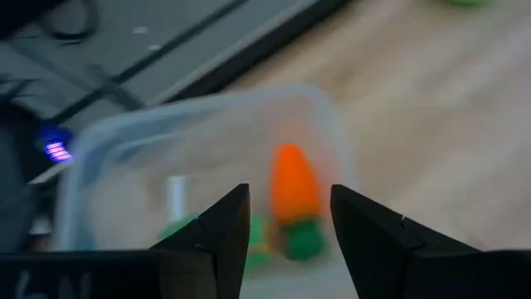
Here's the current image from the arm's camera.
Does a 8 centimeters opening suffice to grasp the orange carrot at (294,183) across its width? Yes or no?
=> Yes.
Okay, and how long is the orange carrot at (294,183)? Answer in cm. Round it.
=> 9
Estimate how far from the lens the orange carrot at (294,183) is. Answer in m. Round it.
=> 0.20
